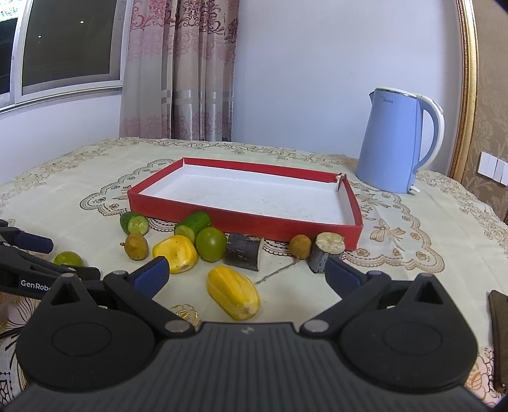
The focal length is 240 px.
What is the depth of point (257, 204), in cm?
37.2
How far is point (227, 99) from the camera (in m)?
1.37
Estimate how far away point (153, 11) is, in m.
0.75
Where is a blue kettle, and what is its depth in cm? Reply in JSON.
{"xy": [389, 162], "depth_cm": 45.6}
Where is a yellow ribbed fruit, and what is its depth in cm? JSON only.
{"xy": [231, 289], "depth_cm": 18.0}
